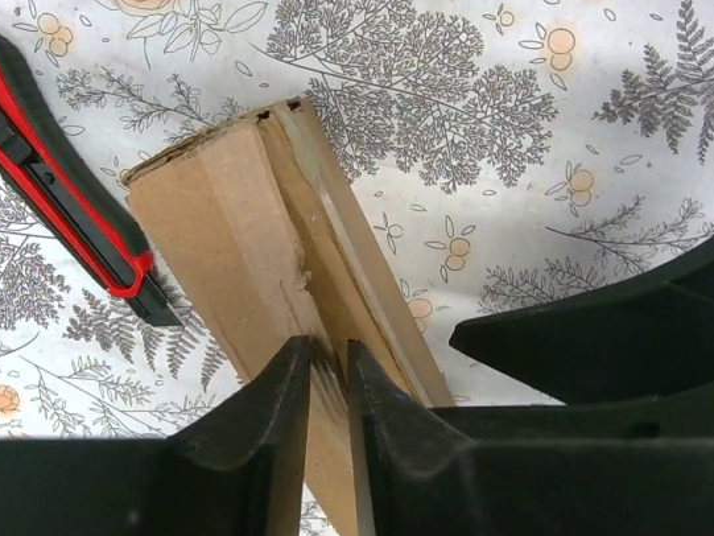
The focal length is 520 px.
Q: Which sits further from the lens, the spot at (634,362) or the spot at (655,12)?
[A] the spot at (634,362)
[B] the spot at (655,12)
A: B
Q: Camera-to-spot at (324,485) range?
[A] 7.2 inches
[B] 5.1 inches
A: A
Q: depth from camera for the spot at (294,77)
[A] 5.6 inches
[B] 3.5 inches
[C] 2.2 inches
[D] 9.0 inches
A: D
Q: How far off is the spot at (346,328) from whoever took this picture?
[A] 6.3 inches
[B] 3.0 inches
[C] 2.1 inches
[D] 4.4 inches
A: A
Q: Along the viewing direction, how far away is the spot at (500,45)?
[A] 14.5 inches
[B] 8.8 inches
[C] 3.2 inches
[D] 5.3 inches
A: B
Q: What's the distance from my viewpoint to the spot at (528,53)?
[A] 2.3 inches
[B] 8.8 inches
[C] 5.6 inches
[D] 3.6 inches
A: B
